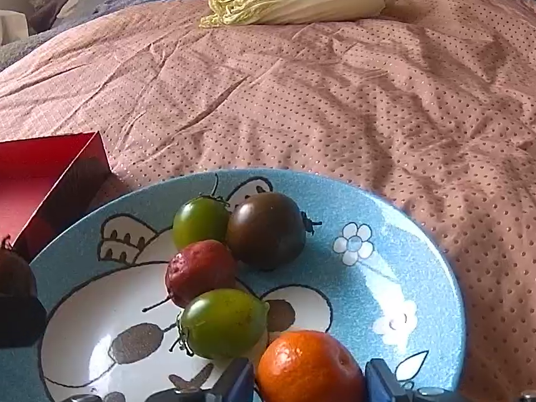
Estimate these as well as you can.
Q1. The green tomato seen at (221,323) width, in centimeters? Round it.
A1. About 4 centimeters.

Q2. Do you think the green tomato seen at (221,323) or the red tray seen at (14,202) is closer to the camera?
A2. The green tomato is the nearer one.

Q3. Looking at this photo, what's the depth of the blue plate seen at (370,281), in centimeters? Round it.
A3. Somewhere near 21 centimeters.

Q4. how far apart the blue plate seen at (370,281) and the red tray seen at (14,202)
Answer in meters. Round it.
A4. Best guess: 0.25 meters.

